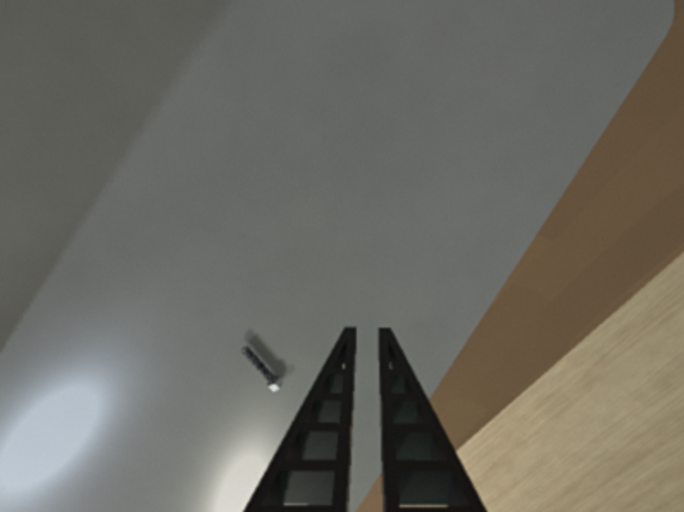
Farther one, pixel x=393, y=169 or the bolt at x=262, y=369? My answer is the bolt at x=262, y=369.
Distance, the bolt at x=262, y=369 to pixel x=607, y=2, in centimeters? That's roughly 29.0 cm.
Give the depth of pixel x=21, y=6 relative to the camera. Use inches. Depth: 8.4 in.
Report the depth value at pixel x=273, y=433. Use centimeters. Looks like 32.6 cm.
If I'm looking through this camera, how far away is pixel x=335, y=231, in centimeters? 25.2 cm, roughly.
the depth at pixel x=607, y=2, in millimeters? 196 mm or so.
